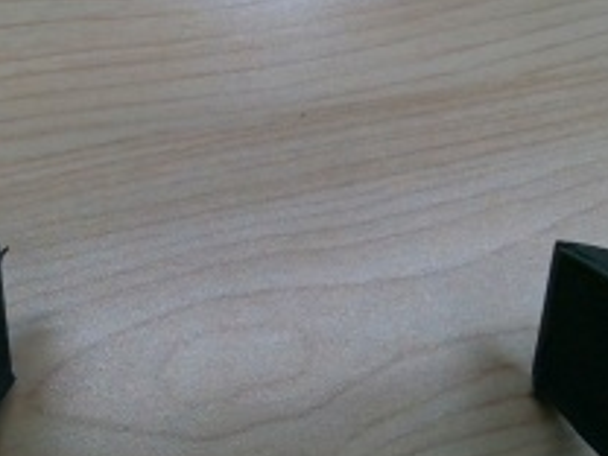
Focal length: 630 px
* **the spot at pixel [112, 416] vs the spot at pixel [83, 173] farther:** spot at pixel [83, 173]
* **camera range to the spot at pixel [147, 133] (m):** 0.122
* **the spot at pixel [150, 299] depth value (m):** 0.105
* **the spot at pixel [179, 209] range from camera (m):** 0.114
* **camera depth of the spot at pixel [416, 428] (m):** 0.102
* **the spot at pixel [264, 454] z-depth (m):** 0.096
